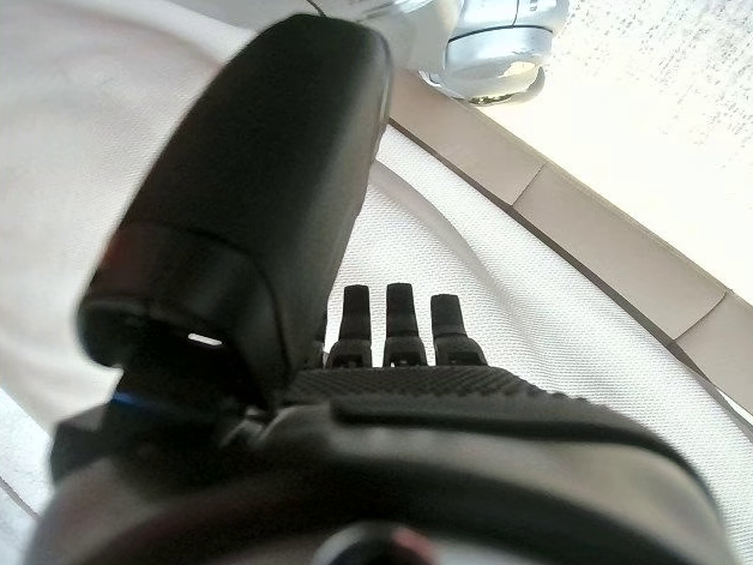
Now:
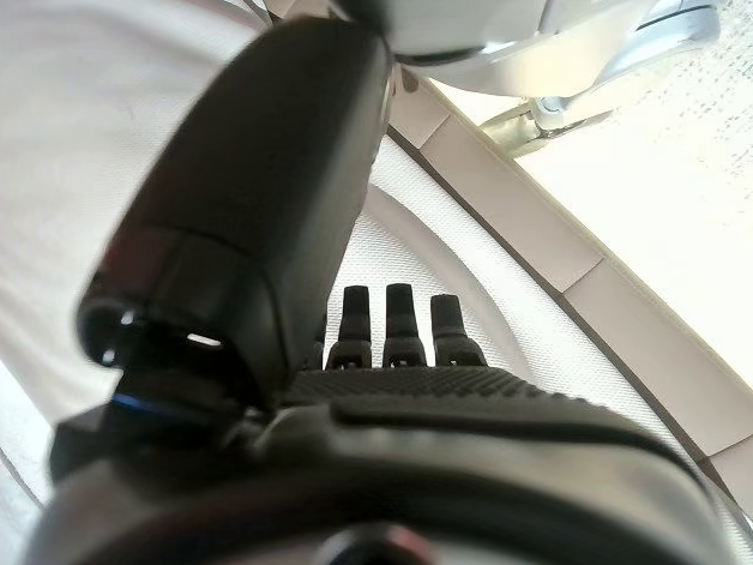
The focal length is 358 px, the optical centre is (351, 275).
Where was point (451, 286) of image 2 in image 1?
[393, 206]
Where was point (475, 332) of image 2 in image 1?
[421, 246]
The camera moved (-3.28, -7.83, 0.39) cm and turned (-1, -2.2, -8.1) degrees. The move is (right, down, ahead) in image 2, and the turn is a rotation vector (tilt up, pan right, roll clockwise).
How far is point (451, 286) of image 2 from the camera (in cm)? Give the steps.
In image 1: (393, 206)
Lens distortion: small
Corrected for the turn = (393, 206) rotated by (1, 2.2, 8.1) degrees = (417, 207)
Parallax in y = 207 − 286 = -79 px
Pixels from centre = 207 − 275 = -68 px
Depth = (focal length × move down − pixels from centre × move ahead) ÷ parallax = (358 × (-7.83) − (-68) × 0.39) ÷ (-79) = (-2803.14 − (-26.52)) ÷ (-79) = -2776.62 ÷ (-79) = 35.1 cm
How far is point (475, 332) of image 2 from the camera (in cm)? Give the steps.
In image 1: (421, 246)
Lens distortion: small
Corrected for the turn = (421, 246) rotated by (1, 2.2, 8.1) degrees = (439, 251)
Parallax in y = 251 − 332 = -81 px
Pixels from centre = 251 − 275 = -24 px
Depth = (focal length × move down − pixels from centre × move ahead) ÷ parallax = (358 × (-7.83) − (-24) × 0.39) ÷ (-81) = (-2803.14 − (-9.36)) ÷ (-81) = -2793.78 ÷ (-81) = 34.5 cm
